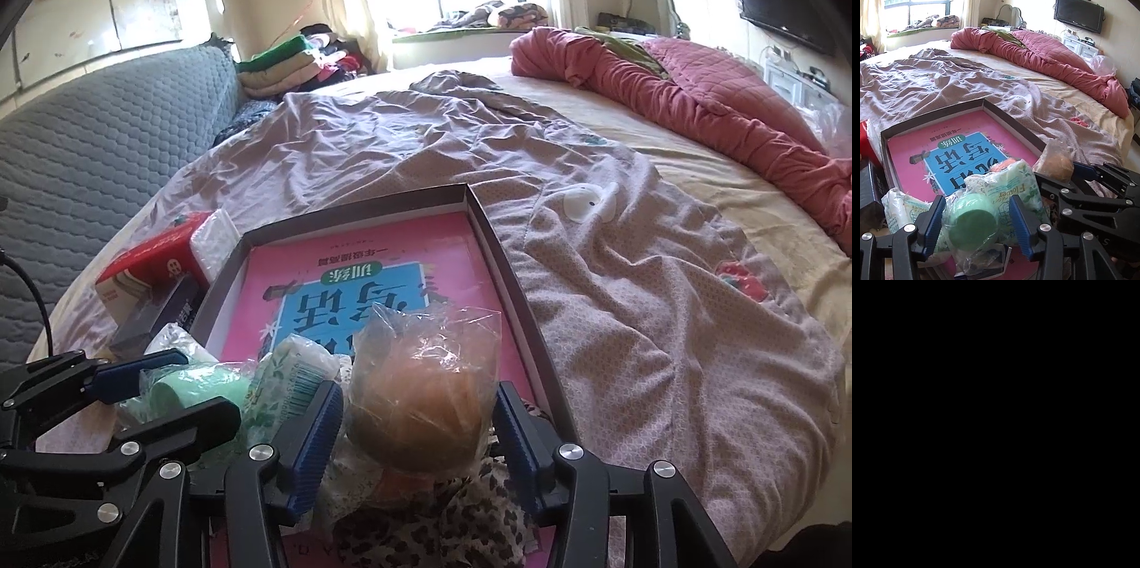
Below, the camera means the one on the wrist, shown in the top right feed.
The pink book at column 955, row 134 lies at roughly 261 millimetres from the camera.
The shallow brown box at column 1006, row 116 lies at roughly 289 millimetres from the camera.
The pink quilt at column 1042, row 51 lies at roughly 737 millimetres from the camera.
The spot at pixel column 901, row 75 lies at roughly 490 millimetres from the camera.
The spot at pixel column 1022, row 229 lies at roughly 75 millimetres from the camera.
